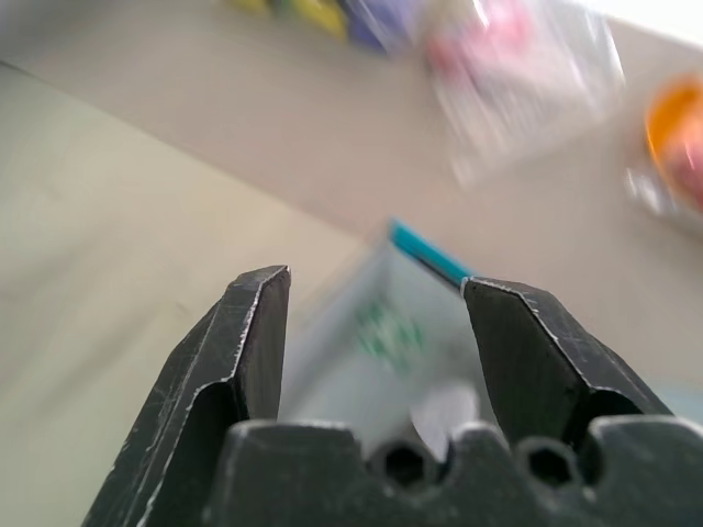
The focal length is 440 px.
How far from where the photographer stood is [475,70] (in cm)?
33.9

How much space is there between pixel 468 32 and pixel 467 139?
0.09m

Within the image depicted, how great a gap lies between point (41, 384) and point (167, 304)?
8.7 centimetres

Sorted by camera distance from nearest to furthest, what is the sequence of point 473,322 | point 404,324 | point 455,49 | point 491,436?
point 491,436, point 473,322, point 404,324, point 455,49

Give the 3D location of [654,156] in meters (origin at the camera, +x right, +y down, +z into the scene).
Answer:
(0.247, -0.085, 0.346)

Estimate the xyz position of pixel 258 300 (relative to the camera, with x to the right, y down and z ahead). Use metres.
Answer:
(-0.015, 0.006, 0.074)

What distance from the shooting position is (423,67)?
0.40 metres

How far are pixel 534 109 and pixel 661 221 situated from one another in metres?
0.13

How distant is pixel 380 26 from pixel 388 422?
0.34 m

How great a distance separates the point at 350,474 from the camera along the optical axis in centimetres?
5.1

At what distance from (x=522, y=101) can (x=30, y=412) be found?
404 mm

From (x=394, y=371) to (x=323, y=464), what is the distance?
220 millimetres

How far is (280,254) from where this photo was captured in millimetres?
313

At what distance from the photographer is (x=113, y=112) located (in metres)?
0.38

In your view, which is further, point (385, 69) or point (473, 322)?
point (385, 69)

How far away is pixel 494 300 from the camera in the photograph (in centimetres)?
8.8

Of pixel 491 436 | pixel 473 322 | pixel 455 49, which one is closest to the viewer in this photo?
pixel 491 436

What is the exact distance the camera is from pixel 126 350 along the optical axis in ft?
0.91

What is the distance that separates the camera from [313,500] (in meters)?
0.05

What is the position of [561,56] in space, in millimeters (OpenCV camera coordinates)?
(181, -174, 363)

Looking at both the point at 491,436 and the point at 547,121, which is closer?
the point at 491,436

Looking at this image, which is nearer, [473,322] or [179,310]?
[473,322]

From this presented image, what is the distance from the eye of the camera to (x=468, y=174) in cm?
35.0
